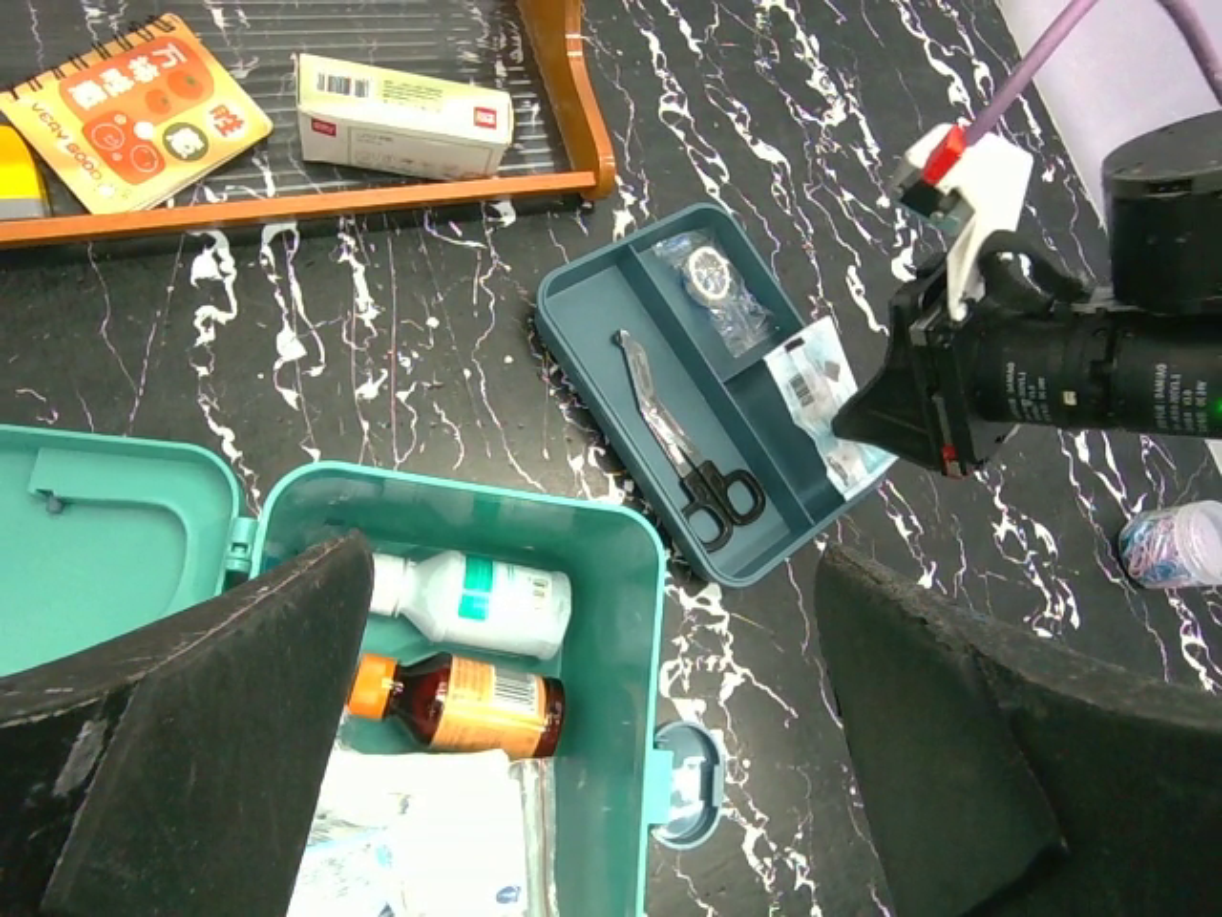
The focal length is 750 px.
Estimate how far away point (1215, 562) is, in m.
0.52
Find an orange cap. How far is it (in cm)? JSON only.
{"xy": [375, 677], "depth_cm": 34.4}
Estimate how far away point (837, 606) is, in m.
0.13
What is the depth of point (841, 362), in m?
0.49
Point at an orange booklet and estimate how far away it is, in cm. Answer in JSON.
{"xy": [134, 119], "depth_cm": 39.3}
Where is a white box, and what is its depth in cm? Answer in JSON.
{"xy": [367, 115], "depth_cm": 39.2}
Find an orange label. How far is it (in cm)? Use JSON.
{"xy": [493, 705], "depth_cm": 34.8}
